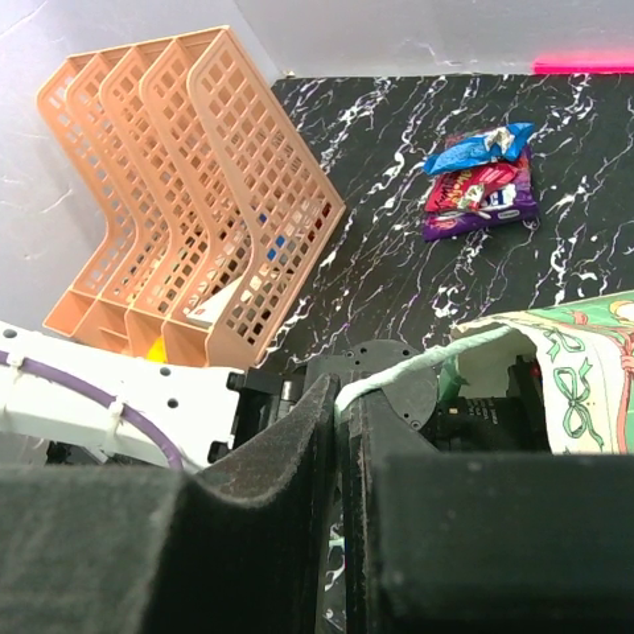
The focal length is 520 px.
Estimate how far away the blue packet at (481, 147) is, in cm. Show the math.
True size ~ 11.0 cm
Endpoints: (428, 158), (527, 139)
Size in pixels = sqrt((527 - 428)**2 + (158 - 139)**2) = 101 px
Distance from the camera = focal length * true size / size in pixels = 520 * 11.0 / 101 = 56.6 cm
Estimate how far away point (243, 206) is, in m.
0.572
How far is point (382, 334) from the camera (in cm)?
58.5
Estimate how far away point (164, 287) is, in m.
0.705
